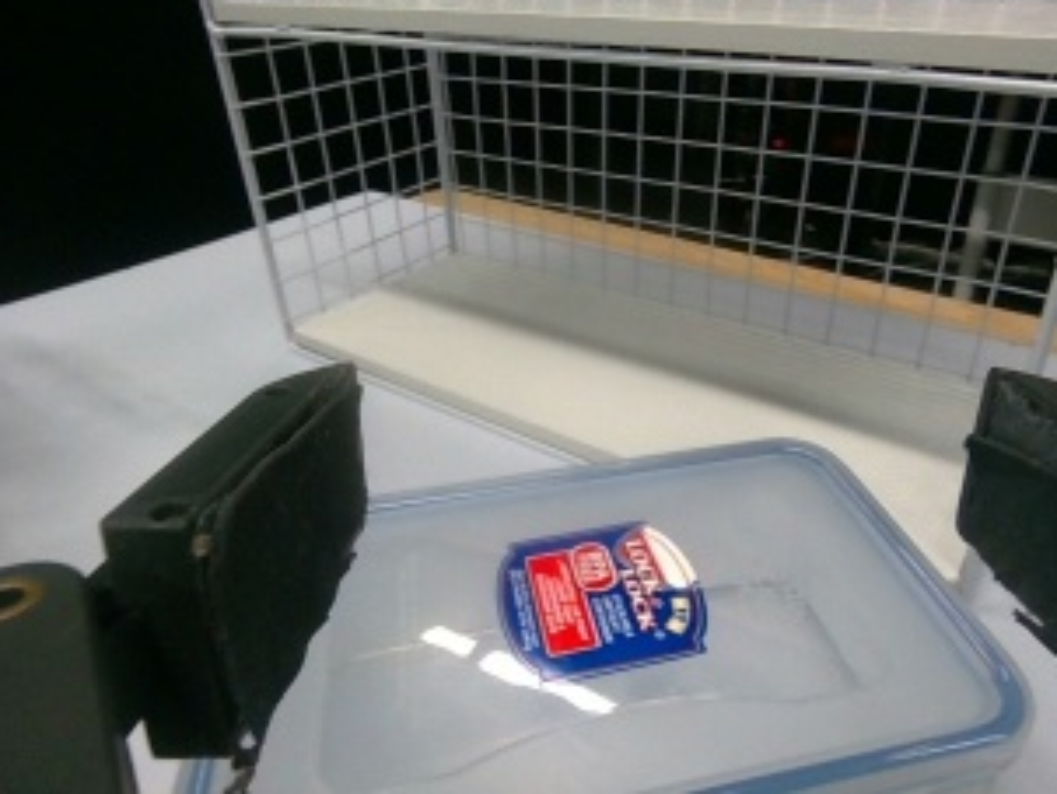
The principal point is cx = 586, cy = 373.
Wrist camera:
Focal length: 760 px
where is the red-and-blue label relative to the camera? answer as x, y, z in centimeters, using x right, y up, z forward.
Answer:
(0.4, -6.0, 20.8)
